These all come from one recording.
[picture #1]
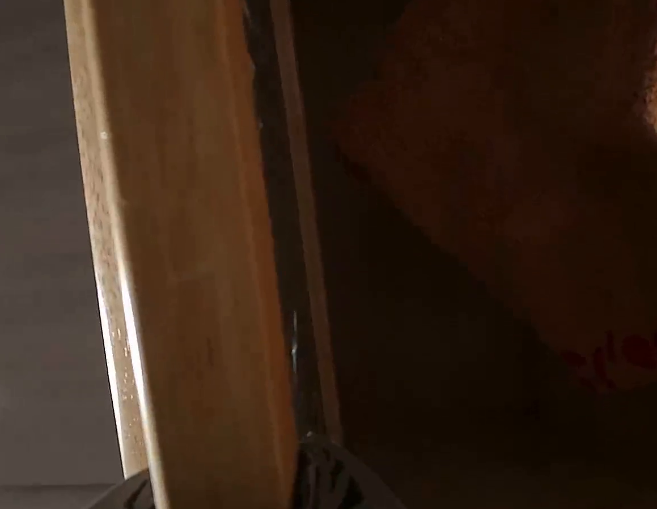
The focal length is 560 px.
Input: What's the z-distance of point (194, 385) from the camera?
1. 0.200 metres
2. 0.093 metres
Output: 2
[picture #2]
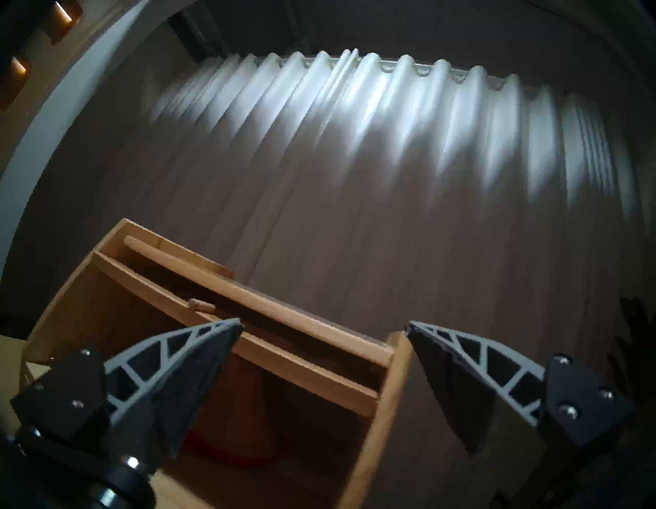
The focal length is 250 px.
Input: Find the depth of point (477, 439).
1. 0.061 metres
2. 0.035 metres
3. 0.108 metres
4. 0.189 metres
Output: 1
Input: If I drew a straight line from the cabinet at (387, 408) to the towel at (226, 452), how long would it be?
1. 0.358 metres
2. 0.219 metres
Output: 2
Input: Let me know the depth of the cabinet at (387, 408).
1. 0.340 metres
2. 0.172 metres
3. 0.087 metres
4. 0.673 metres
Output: 2
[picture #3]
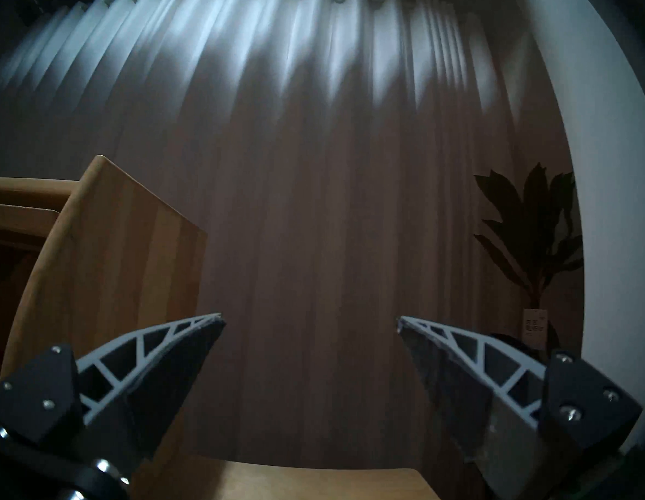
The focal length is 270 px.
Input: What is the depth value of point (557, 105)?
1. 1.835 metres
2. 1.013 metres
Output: 2
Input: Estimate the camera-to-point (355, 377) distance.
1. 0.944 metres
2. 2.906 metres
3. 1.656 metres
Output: 1
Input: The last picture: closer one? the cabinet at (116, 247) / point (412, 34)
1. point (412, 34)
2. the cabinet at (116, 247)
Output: 2
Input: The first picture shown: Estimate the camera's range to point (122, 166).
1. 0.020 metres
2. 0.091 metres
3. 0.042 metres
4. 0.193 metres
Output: 2
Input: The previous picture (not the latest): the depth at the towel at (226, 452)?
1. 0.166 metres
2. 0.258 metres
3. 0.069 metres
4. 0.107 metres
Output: 2
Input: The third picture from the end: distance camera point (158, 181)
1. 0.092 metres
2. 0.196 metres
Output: 1
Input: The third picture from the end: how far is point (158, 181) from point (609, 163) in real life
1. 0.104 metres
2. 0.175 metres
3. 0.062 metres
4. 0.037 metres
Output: 2
